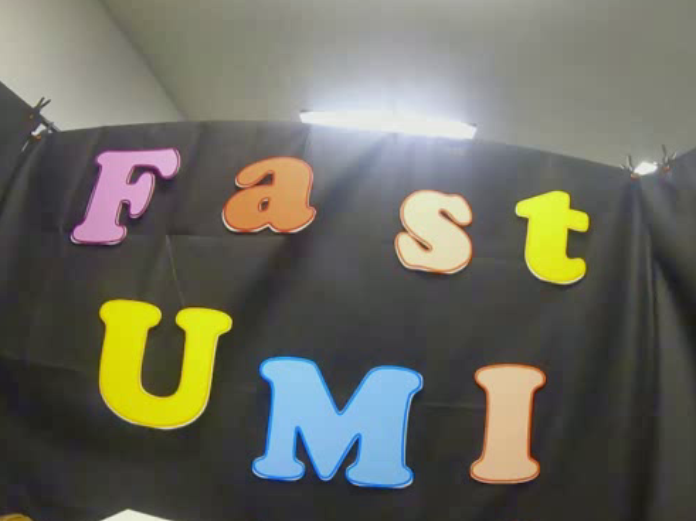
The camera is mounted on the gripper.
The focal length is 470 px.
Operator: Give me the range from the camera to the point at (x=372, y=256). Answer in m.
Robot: 1.025 meters.
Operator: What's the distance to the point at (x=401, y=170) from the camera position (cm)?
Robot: 115.7 centimeters.
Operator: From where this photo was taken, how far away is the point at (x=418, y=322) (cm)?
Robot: 94.6 centimeters.
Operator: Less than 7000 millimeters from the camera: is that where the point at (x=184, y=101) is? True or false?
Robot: True.
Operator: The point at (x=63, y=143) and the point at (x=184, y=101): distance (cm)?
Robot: 203.7 centimeters.
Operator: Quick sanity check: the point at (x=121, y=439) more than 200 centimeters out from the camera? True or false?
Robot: False.
